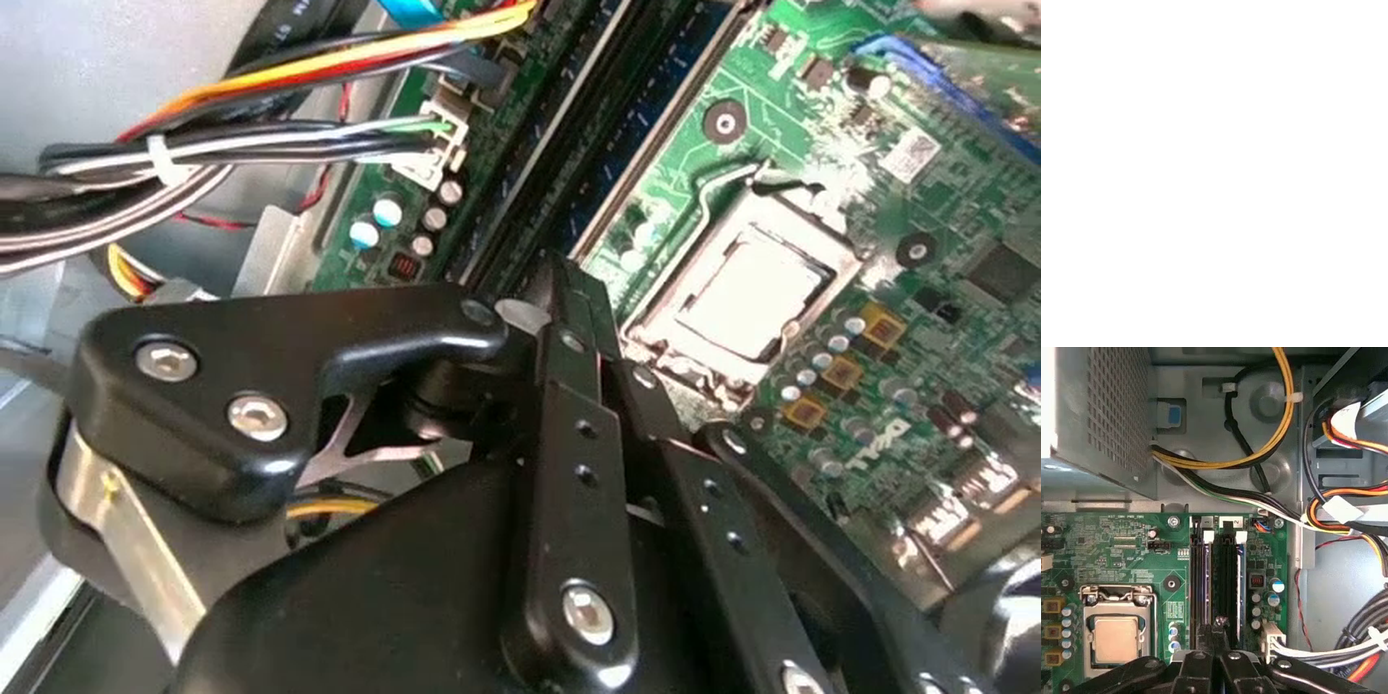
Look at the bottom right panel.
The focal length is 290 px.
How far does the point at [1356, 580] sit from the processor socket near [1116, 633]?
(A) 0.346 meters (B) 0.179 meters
B
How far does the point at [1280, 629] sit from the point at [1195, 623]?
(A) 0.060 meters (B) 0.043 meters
A
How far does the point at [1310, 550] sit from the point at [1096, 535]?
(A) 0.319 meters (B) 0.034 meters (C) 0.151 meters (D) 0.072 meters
C
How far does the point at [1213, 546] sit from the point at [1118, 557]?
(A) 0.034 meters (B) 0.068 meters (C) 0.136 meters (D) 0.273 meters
B
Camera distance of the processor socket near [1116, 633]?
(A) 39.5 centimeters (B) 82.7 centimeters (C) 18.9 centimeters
C
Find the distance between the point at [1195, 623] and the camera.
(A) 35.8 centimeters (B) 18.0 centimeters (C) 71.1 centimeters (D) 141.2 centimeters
B
